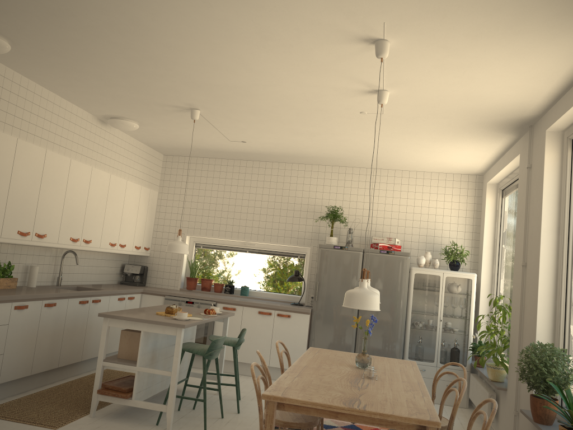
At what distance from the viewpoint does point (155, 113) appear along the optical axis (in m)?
5.31

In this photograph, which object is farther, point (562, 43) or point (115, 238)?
point (115, 238)

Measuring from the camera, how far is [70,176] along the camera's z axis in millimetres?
5328

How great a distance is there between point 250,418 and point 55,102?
3.65 meters

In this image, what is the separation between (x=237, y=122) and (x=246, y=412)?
9.66ft

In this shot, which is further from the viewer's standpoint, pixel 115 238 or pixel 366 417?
pixel 115 238

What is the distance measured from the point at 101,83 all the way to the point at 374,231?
12.8 ft

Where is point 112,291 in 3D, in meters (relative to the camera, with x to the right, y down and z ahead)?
(-2.06, 0.95, 5.88)

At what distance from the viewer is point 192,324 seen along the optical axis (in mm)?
4232

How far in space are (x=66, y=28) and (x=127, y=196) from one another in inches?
130

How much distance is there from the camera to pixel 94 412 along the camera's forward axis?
419 centimetres

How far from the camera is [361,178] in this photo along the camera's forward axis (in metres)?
6.88

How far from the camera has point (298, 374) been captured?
3.12 metres

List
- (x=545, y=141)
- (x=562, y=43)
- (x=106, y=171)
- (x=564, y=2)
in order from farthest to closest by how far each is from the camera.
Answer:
1. (x=106, y=171)
2. (x=545, y=141)
3. (x=562, y=43)
4. (x=564, y=2)

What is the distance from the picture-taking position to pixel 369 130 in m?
5.11

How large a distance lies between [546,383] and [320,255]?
3274 mm

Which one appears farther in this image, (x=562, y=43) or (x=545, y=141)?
(x=545, y=141)

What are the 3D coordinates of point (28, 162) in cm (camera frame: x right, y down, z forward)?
(-244, -47, 469)

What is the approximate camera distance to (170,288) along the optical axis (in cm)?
719

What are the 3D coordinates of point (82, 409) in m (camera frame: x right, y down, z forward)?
(-1.77, 1.72, 4.30)

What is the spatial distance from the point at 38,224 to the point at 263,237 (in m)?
3.01

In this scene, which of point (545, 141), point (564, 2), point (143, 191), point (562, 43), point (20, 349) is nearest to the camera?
point (564, 2)

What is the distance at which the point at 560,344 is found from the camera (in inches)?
148
